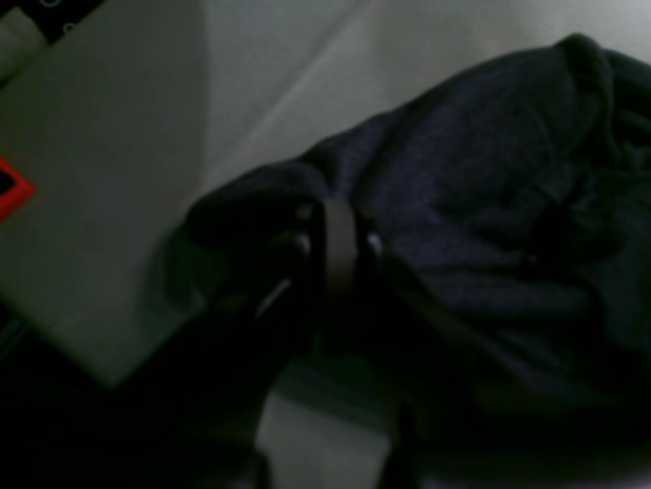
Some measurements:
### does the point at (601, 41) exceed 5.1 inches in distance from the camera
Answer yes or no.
yes

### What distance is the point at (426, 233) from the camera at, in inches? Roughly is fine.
8 inches

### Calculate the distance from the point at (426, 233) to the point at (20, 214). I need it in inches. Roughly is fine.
8 inches

